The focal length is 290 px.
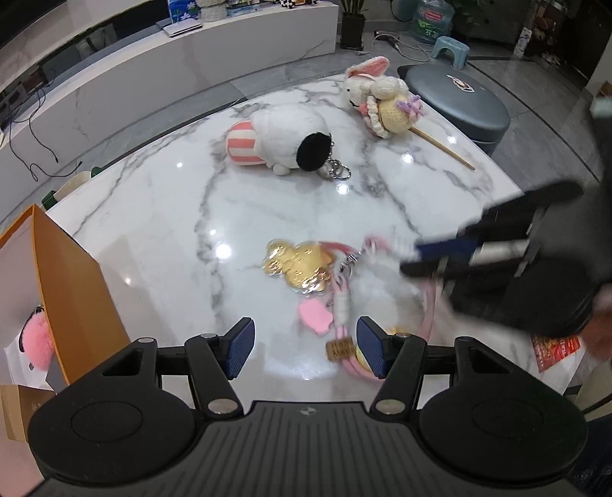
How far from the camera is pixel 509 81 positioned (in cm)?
142.2

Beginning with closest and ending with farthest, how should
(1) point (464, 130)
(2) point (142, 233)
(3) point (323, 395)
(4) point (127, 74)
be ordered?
1. (3) point (323, 395)
2. (2) point (142, 233)
3. (1) point (464, 130)
4. (4) point (127, 74)

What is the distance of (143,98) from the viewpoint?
931 millimetres

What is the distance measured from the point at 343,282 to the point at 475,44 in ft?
8.928

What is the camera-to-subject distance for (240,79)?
112.3cm

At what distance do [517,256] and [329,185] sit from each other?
219mm

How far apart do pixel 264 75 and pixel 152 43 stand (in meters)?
0.549

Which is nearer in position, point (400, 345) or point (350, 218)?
point (400, 345)

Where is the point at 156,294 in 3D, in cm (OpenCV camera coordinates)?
(-14.6, 3.8, 24.8)

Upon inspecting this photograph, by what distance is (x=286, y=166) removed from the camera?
0.292 meters

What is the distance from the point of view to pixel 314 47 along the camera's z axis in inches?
46.74

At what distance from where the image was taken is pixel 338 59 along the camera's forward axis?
1.242 m

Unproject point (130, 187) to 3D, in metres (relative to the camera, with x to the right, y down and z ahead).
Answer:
(-0.226, -0.087, 0.309)

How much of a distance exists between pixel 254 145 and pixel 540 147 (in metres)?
1.583

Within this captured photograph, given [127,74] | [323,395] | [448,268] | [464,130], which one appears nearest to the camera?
[448,268]

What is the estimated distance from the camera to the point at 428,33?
4.640 ft

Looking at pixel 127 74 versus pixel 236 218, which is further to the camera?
pixel 127 74

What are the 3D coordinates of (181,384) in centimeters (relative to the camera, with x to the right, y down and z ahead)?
(-10.9, 11.2, 21.3)

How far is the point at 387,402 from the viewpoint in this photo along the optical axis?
0.198 ft

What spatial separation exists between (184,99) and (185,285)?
1.160 meters

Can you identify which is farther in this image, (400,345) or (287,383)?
(287,383)

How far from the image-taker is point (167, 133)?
950 millimetres

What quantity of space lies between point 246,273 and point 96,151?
1.165m
